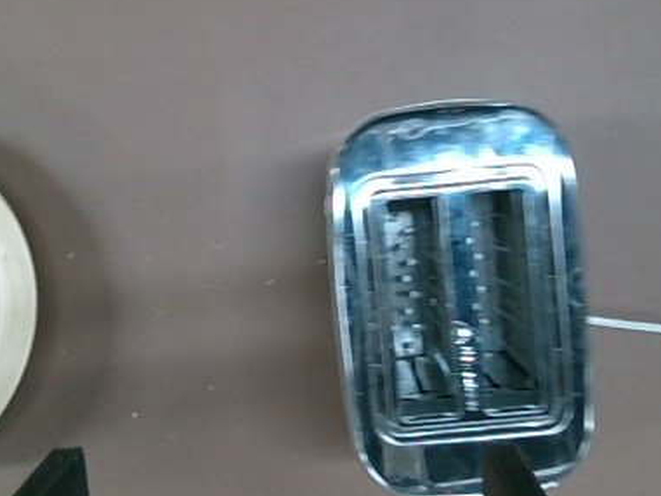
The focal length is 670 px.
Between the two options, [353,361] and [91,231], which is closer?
[353,361]

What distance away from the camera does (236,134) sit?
23.30 inches

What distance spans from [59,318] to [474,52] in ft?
1.446

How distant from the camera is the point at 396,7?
1.906ft

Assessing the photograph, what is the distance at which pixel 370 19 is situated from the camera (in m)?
0.582

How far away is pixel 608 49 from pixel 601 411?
0.321 m

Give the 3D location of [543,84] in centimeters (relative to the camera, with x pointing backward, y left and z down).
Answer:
(-58.3, -18.8, -14.5)

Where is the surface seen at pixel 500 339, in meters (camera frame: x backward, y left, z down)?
(-0.490, -0.123, 0.065)

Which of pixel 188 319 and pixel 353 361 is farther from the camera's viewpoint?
pixel 188 319

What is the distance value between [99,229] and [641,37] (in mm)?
510

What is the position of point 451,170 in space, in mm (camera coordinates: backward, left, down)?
(-408, -74, -47)

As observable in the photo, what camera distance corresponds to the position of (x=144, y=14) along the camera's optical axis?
586 mm

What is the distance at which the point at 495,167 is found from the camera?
407 mm

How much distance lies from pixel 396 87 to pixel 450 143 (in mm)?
195

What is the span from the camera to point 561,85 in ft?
1.913

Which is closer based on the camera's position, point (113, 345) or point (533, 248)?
point (533, 248)

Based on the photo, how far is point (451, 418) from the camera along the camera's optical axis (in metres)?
0.424

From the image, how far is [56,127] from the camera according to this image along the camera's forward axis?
59.6 cm

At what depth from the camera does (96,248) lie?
0.604 meters

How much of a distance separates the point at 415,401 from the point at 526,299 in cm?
9.9

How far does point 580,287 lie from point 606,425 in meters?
0.243
